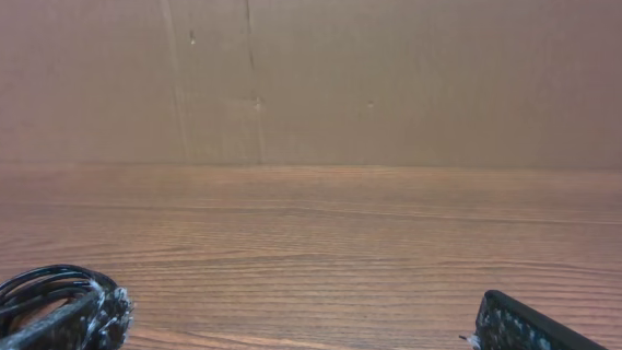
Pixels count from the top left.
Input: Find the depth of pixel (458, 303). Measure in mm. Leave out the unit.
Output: 339
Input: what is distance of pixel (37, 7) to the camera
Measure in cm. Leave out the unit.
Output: 58.9
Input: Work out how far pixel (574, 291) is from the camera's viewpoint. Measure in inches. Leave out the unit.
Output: 13.7
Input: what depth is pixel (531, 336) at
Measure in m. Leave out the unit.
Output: 0.074
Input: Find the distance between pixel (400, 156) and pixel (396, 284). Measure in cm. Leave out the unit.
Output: 31.0
